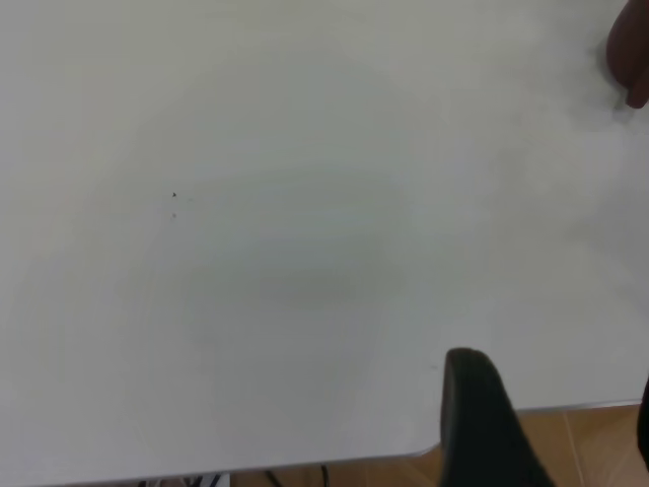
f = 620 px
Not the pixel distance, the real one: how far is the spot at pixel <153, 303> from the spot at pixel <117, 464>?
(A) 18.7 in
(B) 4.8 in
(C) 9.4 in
(B) 4.8 in

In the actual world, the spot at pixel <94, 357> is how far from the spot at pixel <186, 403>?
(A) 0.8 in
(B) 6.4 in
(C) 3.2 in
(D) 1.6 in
(C) 3.2 in

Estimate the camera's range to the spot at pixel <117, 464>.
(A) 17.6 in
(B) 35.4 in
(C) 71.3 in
(A) 17.6 in

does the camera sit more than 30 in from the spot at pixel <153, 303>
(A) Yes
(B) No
(B) No

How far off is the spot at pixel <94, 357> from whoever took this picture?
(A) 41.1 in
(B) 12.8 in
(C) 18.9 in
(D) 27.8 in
(C) 18.9 in

